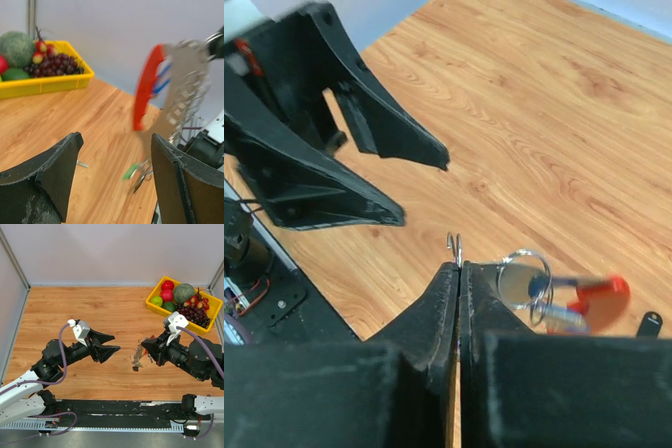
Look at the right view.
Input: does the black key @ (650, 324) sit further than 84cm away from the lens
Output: No
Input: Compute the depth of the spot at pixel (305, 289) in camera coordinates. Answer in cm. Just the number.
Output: 57.9
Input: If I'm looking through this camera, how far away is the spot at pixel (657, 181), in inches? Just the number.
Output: 22.3
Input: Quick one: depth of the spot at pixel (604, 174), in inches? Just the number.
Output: 23.1
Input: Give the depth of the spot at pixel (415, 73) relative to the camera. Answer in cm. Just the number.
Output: 75.4
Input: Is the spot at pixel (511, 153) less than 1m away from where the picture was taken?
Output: Yes
